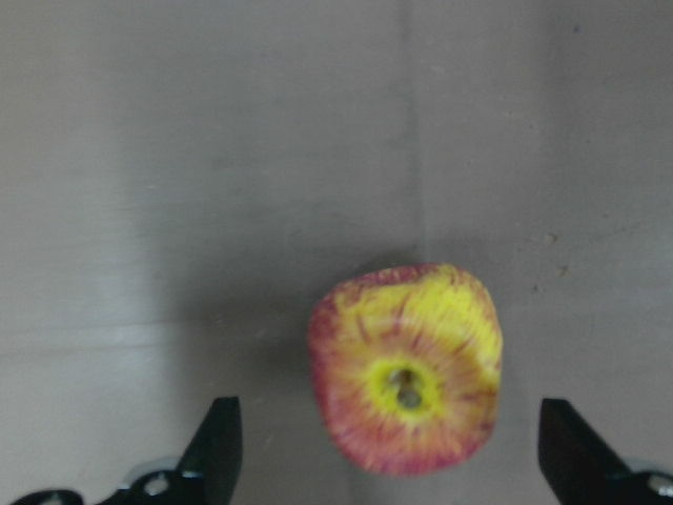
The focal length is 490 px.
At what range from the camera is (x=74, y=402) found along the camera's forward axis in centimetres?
21.1

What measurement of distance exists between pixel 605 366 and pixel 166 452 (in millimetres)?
189

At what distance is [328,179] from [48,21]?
0.122 m

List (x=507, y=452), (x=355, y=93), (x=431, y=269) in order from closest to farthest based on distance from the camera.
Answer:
(x=431, y=269) < (x=355, y=93) < (x=507, y=452)

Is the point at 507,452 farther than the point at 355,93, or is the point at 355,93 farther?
the point at 507,452

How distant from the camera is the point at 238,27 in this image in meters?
0.182

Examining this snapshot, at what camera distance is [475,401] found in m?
0.136

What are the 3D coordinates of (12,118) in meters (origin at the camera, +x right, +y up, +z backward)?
(-0.129, 0.054, -0.192)

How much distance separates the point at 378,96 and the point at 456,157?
38 mm

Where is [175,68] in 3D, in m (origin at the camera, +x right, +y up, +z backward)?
(-0.063, 0.071, -0.186)

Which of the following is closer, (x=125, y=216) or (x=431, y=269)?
(x=431, y=269)

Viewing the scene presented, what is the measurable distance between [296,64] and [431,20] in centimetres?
5.2

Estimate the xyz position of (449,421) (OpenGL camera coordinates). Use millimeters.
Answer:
(31, -47, -137)

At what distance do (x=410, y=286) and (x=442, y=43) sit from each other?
0.317 ft

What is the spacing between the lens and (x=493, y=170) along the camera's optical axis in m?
0.187

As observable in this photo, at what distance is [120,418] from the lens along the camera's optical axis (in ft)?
0.694

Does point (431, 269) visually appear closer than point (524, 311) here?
Yes

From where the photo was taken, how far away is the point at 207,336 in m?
0.203

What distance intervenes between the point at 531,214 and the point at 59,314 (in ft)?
0.646

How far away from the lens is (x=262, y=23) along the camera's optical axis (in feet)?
0.594

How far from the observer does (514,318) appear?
196 mm

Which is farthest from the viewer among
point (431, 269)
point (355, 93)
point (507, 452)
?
point (507, 452)

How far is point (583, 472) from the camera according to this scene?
117 mm
